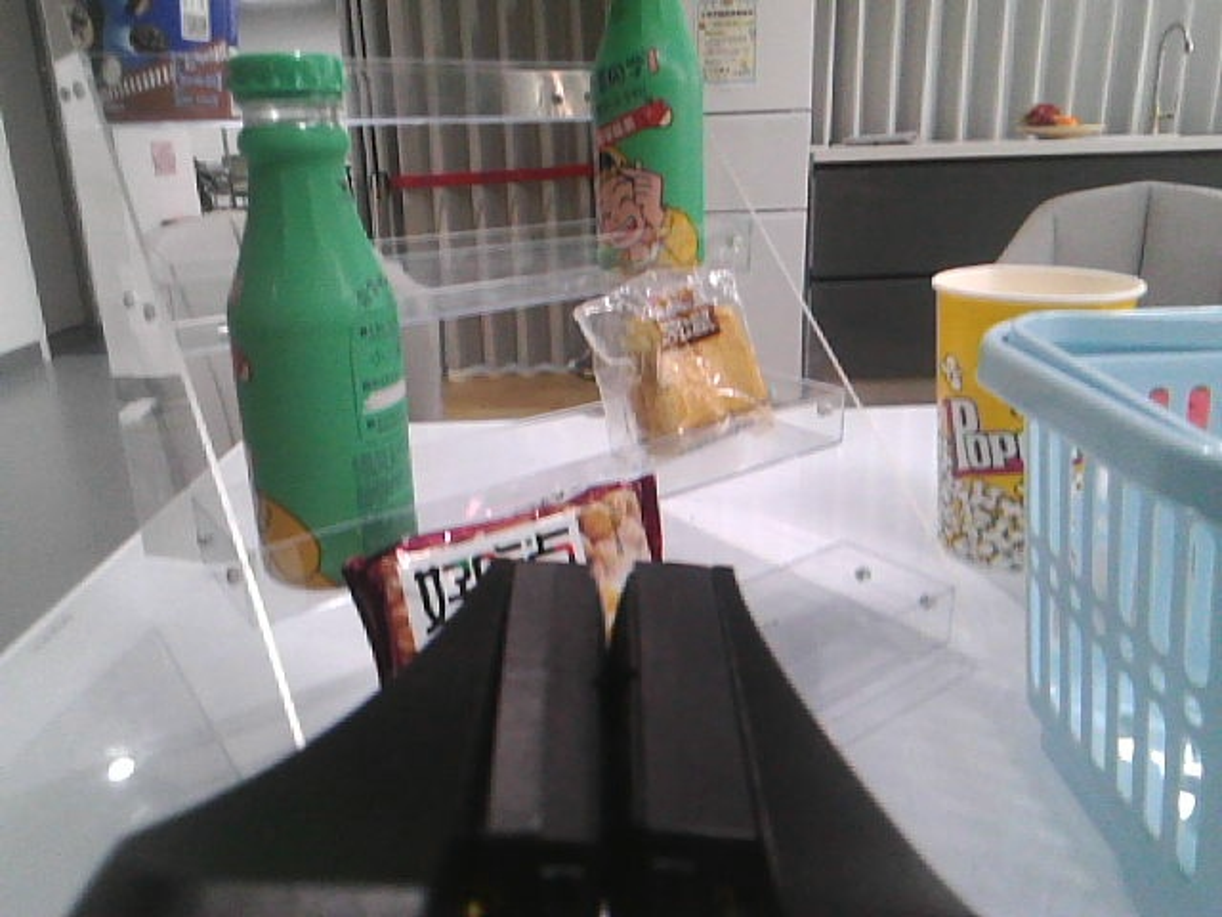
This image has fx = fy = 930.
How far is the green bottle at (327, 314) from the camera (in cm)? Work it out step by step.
Actual size: about 6.3 cm
Edge pixels: (228, 329), (397, 304)
Size in pixels = sqrt((397 - 228)^2 + (329 - 304)^2) = 171 px
Depth = focal length * actual size / size in pixels = 930 * 6.3 / 171 = 34.3 cm
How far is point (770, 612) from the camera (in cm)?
55.4
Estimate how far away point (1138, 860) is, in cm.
34.8
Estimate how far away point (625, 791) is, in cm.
7.5
